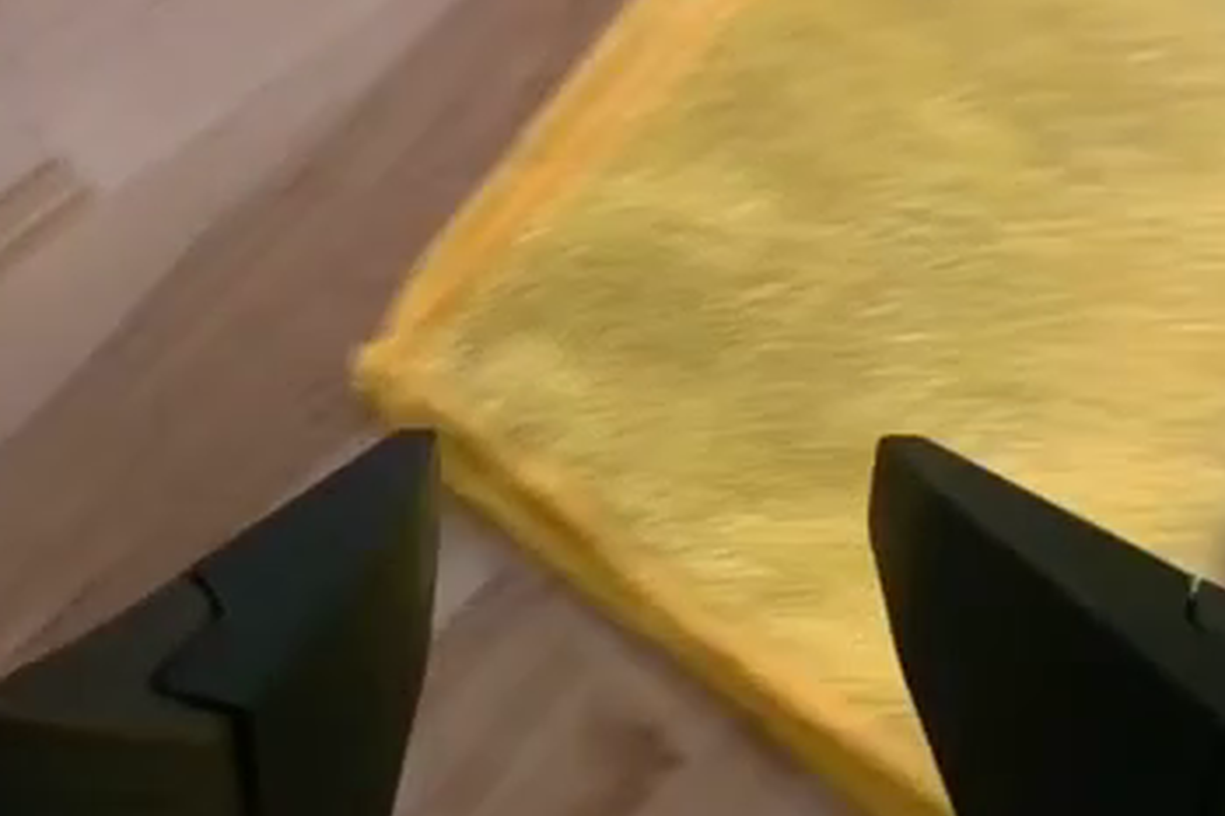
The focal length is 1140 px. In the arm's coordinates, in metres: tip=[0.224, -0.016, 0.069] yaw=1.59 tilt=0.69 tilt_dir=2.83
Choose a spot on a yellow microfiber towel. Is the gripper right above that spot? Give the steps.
Yellow microfiber towel: pixel (953, 180)
Where the gripper would land: (507, 556)
Error right in the image ≈ 0.088 m
Error up in the image ≈ 0.073 m
Image right, in the arm's axes = (cos(yaw), sin(yaw)) = (cos(1.59), sin(1.59)) = (-0.019, 1.000)
Image up, in the arm's axes = (-sin(yaw), cos(yaw)) = (-1.000, -0.019)
Move = error right × image right + error up × image up = 0.088 × (-0.019, 1.000) + 0.073 × (-1.000, -0.019) = (-0.075, 0.087) m
Target = tip + move = (0.224, -0.016) + (-0.075, 0.087) = (0.149, 0.071) m
Distance to move = √((-0.075)² + 0.087²) = 0.115 m
Lined up (within 0.02 m)? 0.115 ≥ 0.02, so no
